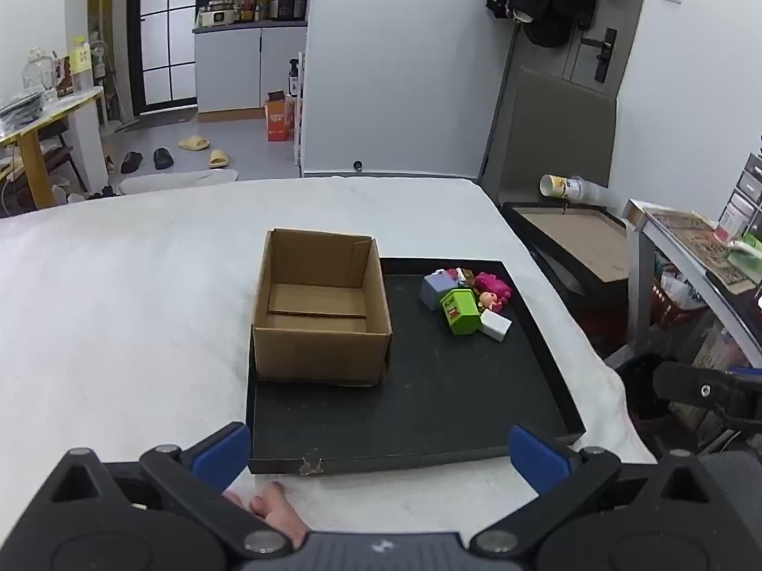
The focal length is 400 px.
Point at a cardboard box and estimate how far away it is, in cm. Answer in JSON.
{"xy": [337, 336], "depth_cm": 42.9}
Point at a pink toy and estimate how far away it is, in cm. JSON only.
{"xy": [486, 281], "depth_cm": 65.7}
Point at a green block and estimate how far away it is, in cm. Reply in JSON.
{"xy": [459, 305], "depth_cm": 57.5}
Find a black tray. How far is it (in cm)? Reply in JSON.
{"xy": [450, 397], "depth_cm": 51.6}
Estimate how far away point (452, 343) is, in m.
0.59
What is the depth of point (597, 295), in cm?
74.2
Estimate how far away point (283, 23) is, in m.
2.15
